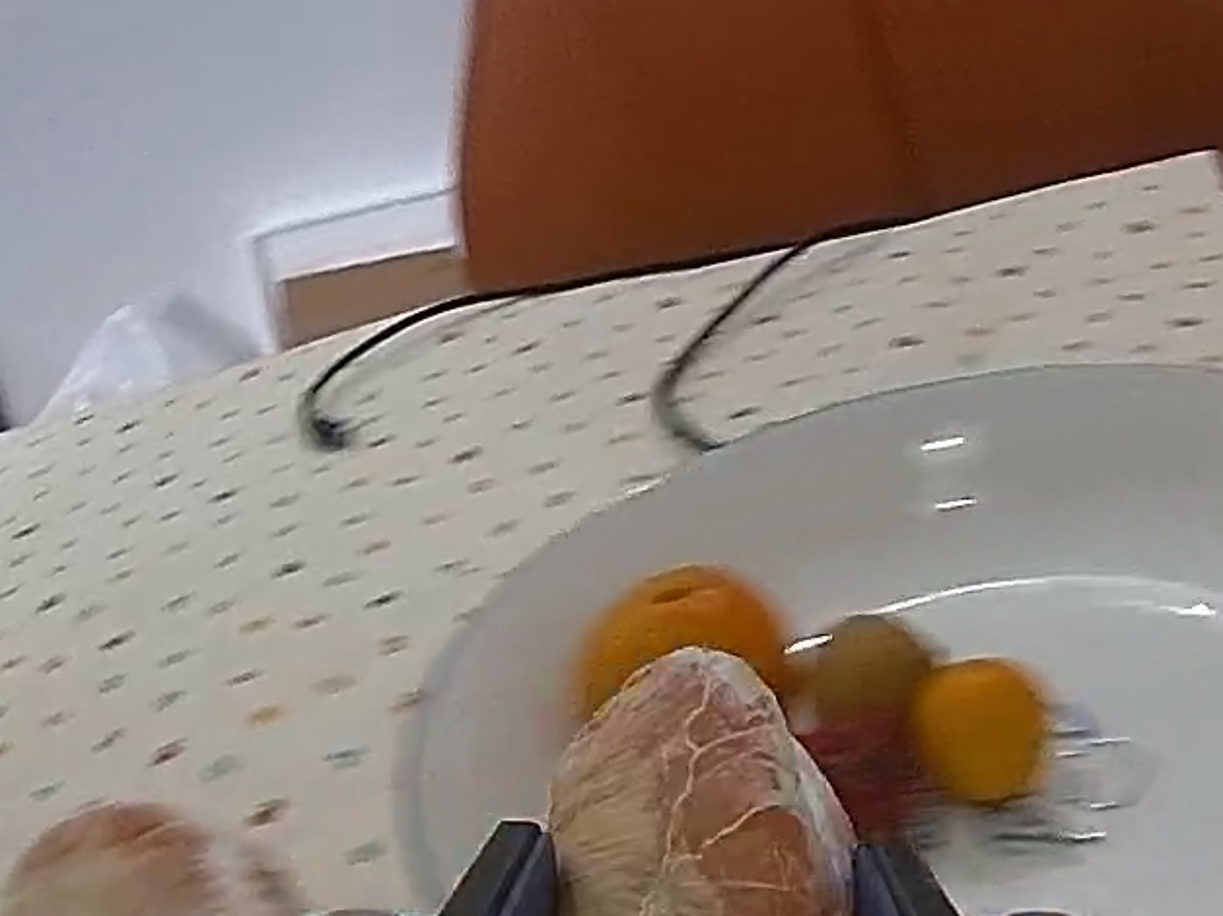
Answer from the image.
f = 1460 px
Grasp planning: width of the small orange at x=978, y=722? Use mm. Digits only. 23
